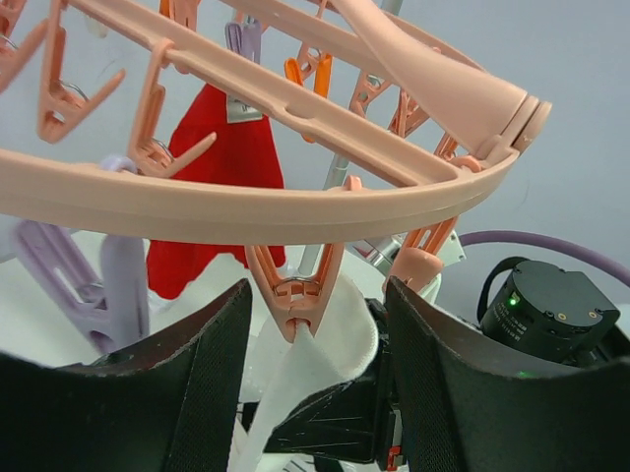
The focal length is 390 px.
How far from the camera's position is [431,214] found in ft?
0.406

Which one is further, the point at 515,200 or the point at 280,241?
the point at 515,200

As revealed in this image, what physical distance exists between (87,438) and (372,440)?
0.254m

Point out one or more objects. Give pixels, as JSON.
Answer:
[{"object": "pink clip", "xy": [295, 295]}, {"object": "white sock", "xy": [325, 344]}]

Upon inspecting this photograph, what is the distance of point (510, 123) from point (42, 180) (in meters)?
0.156

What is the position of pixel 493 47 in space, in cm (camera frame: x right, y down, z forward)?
(26.5, -29.1, 58.4)

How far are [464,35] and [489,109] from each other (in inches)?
21.22

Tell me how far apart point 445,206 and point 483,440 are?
3.06 inches

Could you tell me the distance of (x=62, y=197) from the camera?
83 millimetres

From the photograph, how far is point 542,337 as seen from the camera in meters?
0.235

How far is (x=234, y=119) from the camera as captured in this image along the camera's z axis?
1.005 ft

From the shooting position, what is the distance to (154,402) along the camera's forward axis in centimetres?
6.5

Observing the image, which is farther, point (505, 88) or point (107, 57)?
point (107, 57)

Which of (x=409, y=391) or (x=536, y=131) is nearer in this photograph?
(x=409, y=391)

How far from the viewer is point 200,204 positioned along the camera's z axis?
0.088 meters

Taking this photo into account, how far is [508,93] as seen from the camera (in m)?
0.151

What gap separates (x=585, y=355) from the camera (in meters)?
0.251

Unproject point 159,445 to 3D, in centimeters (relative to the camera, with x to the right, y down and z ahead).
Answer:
(-2.9, 3.8, 6.9)
